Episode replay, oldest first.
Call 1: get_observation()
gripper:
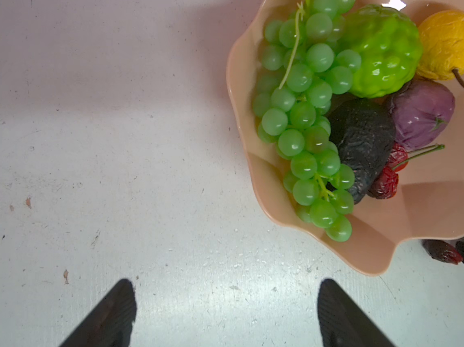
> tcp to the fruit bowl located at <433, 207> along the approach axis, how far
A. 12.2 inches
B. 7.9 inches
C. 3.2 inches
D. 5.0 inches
D
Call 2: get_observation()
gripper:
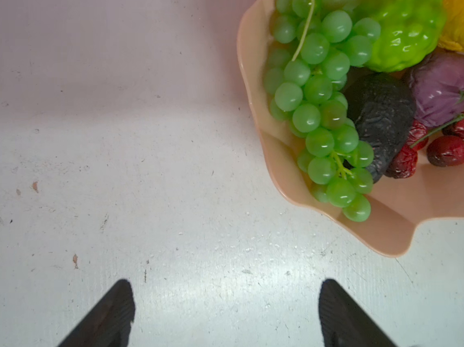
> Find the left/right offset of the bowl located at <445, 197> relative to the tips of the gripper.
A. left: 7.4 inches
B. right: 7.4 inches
B
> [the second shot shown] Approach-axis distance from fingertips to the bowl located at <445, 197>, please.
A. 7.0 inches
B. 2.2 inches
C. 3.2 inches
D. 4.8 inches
D
